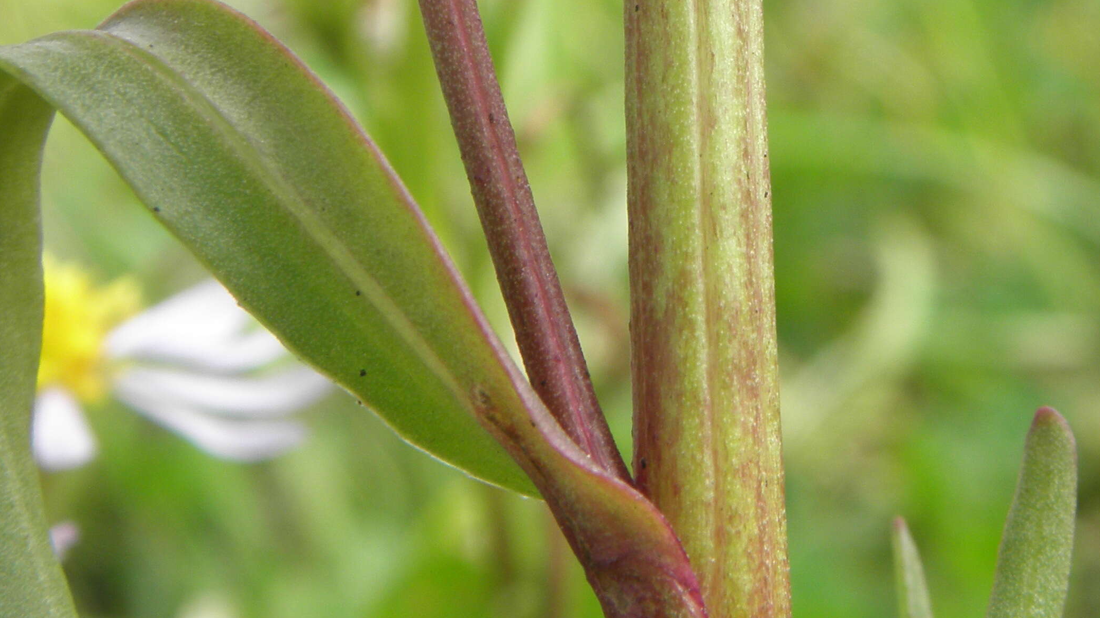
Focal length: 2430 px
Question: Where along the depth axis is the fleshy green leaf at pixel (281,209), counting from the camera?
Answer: About 6.3 centimeters from the camera.

